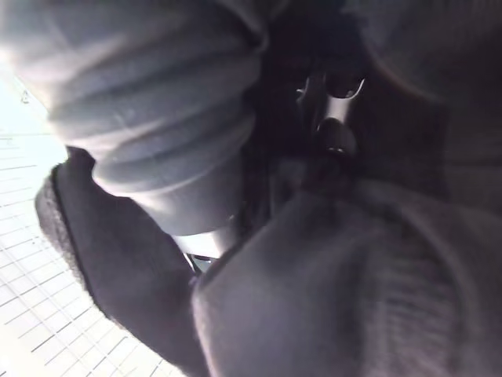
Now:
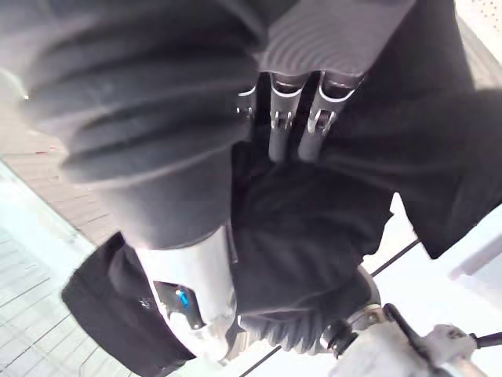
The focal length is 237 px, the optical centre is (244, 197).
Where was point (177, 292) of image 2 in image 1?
moved
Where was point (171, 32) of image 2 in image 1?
on the gripper
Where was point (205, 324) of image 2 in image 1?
moved
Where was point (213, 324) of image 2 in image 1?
moved
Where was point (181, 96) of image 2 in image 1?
on the gripper
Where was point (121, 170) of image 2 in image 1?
moved
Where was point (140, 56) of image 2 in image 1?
on the gripper
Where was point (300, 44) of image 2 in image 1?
moved
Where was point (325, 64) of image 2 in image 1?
moved
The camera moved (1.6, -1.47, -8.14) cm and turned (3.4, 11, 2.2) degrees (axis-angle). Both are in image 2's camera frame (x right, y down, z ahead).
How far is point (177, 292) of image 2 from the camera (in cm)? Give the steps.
In image 1: it moved, so can't triangulate
Estimated depth ≈ 7.3 cm
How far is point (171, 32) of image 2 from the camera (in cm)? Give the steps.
In image 1: it moves with the camera, so can't triangulate
Estimated depth ≈ 4.1 cm
